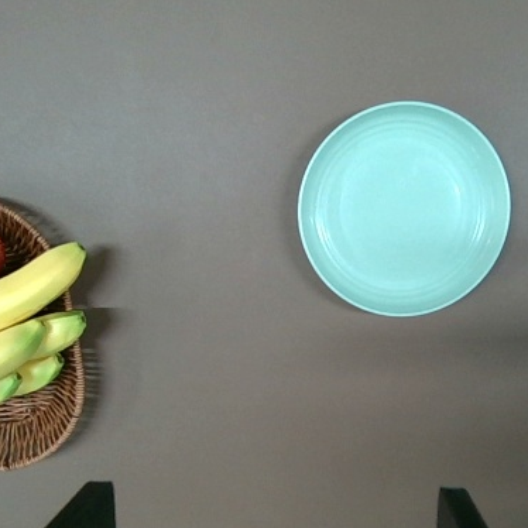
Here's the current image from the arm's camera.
(1) narrower than 0.1m, the pale mint-green glossy plate at [403, 198]?
Solution: Nope.
(2) How far apart, point to point, are the brown wicker basket at [17, 432] and the pale mint-green glossy plate at [403, 198]? I need it in meters.
Solution: 0.464
(3) Range to the pale mint-green glossy plate at [403, 198]? I need it in meters.
Solution: 0.530
(4) What distance separates the brown wicker basket at [17, 432] from the camera? I need it in meters.
Solution: 0.570
